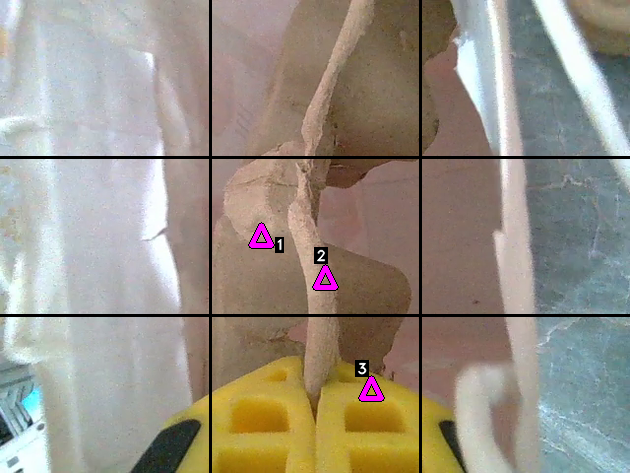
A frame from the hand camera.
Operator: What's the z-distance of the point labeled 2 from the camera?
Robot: The point labeled 2 has a depth from the camera of 7.9 cm.
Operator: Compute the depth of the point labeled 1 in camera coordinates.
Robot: From the viewpoint of this photo, the point labeled 1 is 11.4 cm away.
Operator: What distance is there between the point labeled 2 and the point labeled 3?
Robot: The point labeled 3 lies at a distance from the point labeled 2 of about 2.3 cm.
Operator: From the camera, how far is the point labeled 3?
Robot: In this image, the depth of the point labeled 3 is roughly 7.4 cm.
